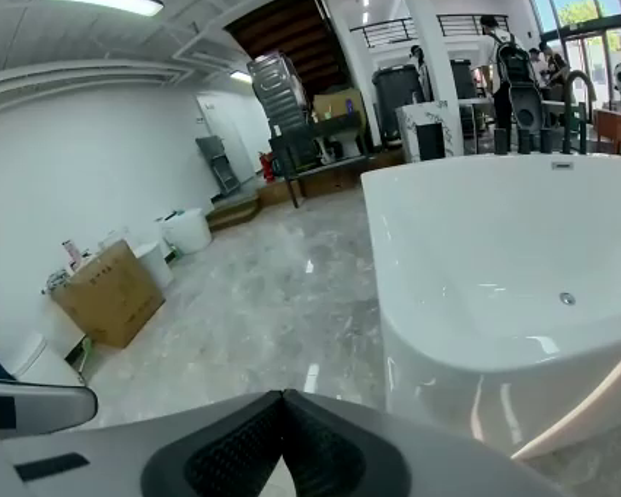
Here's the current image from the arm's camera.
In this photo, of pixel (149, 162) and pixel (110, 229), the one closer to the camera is pixel (110, 229).
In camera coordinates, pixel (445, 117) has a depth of 1.92 m.
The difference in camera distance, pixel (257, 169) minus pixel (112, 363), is 4.28 m.
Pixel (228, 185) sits 3.71 m from the camera.
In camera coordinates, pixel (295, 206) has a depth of 2.65 m.
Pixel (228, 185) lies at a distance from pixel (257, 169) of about 1.84 m.
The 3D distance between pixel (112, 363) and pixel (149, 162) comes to 2.53 m.
